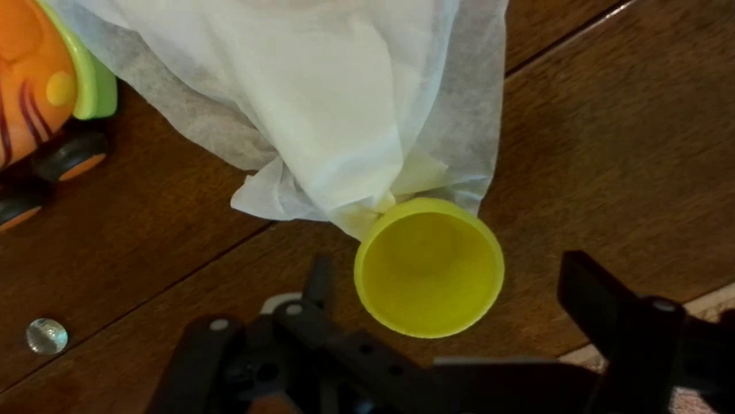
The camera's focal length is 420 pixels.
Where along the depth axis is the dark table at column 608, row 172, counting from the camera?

approx. 18.9 centimetres

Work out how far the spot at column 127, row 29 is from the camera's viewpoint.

approx. 17.3 centimetres

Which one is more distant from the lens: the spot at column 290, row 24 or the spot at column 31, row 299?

the spot at column 31, row 299

